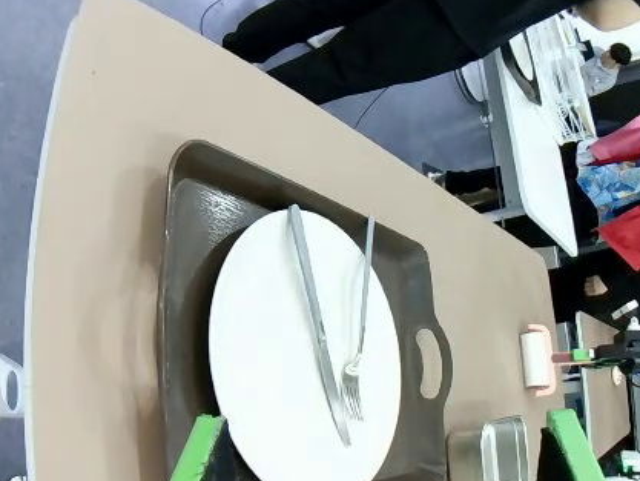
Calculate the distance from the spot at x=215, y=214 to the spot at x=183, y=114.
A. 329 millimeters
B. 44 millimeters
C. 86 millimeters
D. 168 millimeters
C
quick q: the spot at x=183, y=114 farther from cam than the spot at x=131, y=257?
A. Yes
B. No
A
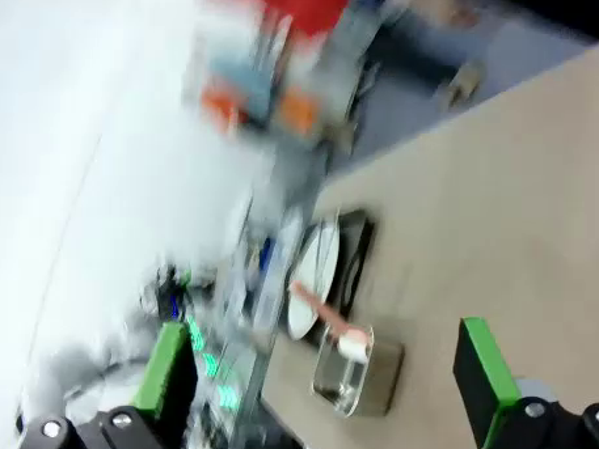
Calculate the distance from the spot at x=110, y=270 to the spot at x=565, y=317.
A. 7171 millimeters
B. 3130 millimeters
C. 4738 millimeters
C
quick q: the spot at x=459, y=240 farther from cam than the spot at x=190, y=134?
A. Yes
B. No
B
